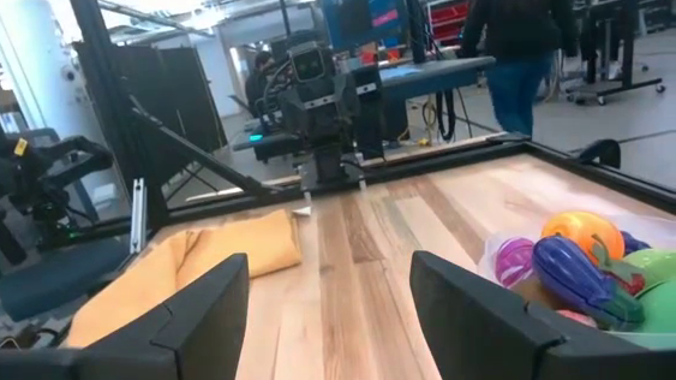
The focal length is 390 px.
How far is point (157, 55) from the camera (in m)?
4.87
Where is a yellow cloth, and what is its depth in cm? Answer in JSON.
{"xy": [189, 253], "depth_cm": 60.9}
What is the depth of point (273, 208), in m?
0.76
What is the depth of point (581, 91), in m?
4.33
